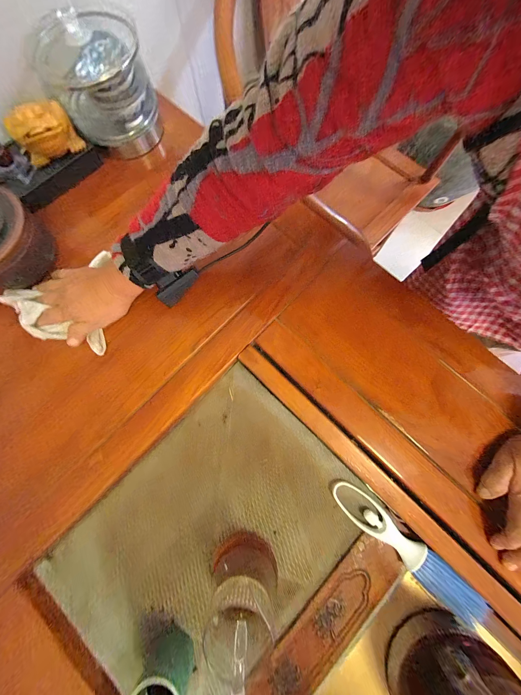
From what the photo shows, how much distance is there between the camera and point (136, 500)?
0.364m

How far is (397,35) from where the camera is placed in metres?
0.114

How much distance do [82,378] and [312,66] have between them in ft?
1.407

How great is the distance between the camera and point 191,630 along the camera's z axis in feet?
1.055

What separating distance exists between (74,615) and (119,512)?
12.6 cm

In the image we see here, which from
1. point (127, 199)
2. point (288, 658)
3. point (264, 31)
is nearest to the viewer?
point (288, 658)

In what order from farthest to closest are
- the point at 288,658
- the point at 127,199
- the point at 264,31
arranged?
the point at 264,31
the point at 127,199
the point at 288,658

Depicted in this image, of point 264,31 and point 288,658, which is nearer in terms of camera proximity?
point 288,658

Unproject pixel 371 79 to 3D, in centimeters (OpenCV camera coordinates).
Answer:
(6.0, -14.6, 13.2)

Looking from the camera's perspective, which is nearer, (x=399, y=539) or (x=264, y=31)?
(x=399, y=539)

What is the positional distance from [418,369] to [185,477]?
0.396 m

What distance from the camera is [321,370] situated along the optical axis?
36.4cm

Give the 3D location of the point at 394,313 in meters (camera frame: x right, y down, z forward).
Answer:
(0.213, -0.054, 0.386)

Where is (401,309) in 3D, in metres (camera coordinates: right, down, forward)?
(0.225, -0.060, 0.386)

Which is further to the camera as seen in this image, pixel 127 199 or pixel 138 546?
pixel 127 199

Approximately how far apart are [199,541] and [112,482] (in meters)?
0.150

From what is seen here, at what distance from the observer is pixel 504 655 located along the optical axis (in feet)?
1.008

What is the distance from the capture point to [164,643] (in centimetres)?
30.7

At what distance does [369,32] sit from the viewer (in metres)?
0.119

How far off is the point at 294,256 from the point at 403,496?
38.9 cm

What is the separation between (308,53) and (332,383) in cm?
32.3

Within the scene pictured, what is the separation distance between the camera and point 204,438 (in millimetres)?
381

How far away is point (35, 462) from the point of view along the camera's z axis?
1.123 ft
